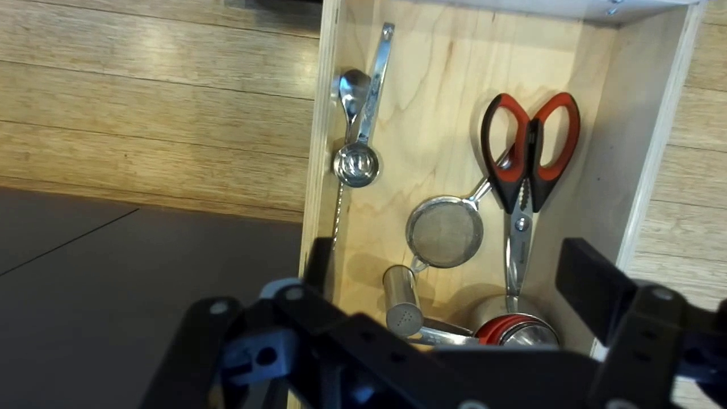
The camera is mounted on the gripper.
Using depth, how far is the strainer at <445, 232> from the cup at <487, 308>? I need it in centimeters. -> 8.8 centimetres.
Relative to the camera, is the shaker at <404, 301> farther off than the cup at <487, 308>? Yes or no? -> No.
is the camera less than 71 centimetres away from pixel <611, 199>
Yes or no? -> Yes.
Estimate the camera's range to the strainer at <445, 232>. I need it in centimeters. -> 41.4 centimetres.
Checking: how far is the shaker at <404, 301> from pixel <295, 41>? I need it in centimeters. -> 78.9 centimetres.
